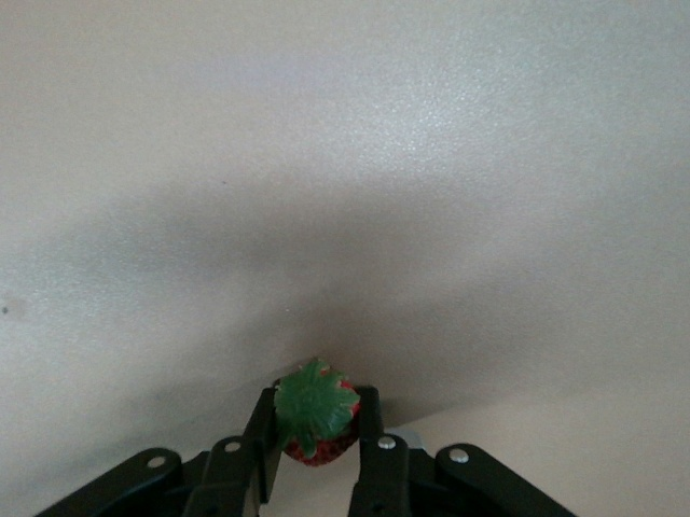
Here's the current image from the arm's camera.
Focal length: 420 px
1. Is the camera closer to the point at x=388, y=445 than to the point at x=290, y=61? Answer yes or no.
yes
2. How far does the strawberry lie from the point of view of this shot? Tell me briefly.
Roughly 13.3 centimeters.
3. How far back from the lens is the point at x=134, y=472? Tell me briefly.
Approximately 10.5 centimeters.
